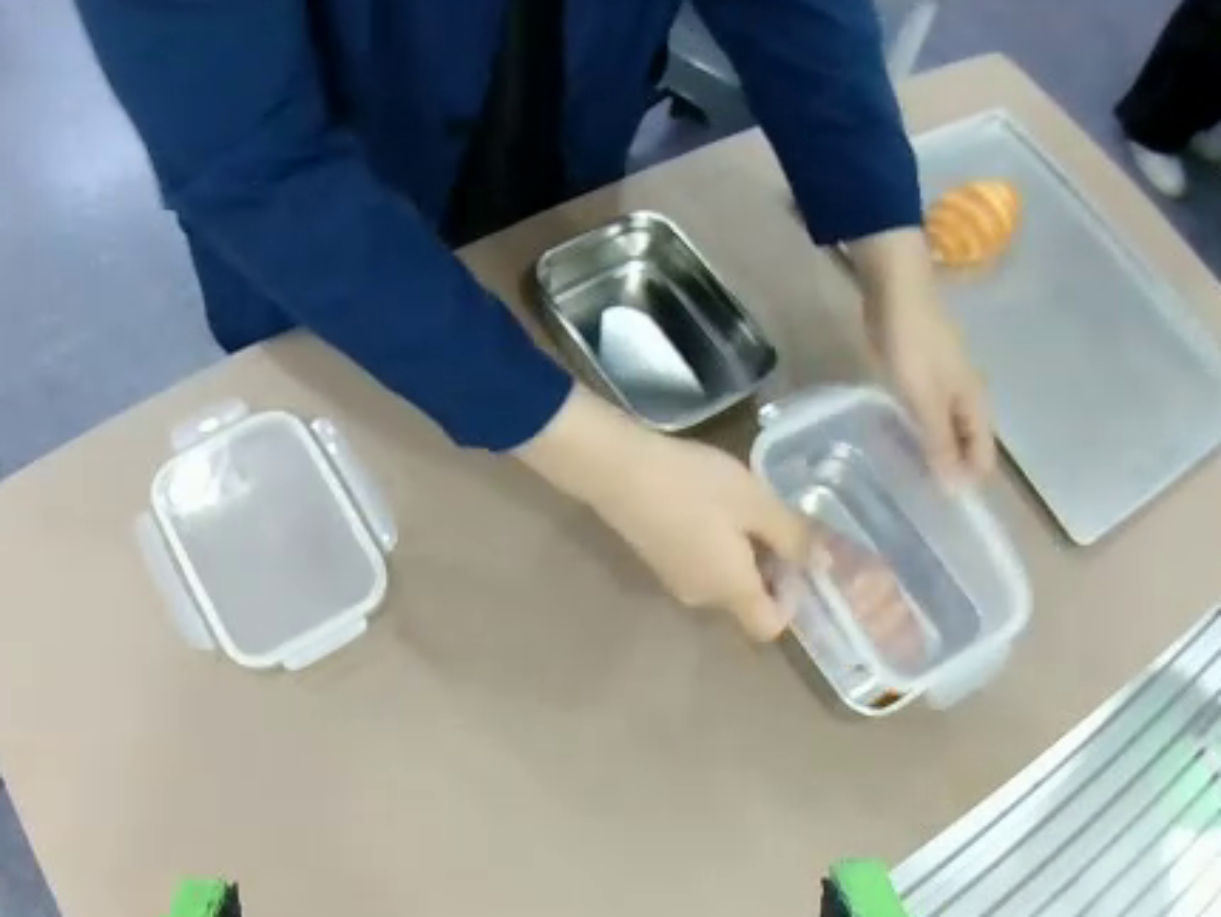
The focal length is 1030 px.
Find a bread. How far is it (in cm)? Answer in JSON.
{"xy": [972, 220], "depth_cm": 81.7}
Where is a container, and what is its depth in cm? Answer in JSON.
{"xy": [637, 310], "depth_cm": 81.6}
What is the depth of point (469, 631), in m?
0.722
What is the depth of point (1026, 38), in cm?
225.2
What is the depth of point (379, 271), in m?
0.557
